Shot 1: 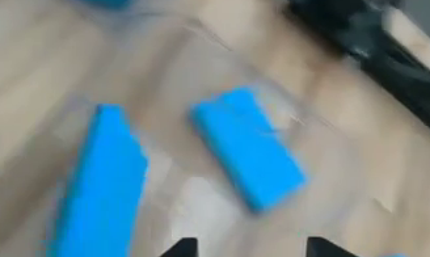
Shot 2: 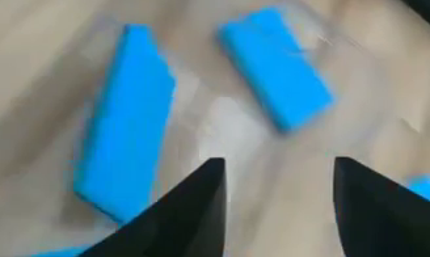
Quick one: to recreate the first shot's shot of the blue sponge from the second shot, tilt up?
yes

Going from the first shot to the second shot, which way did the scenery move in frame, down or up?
up

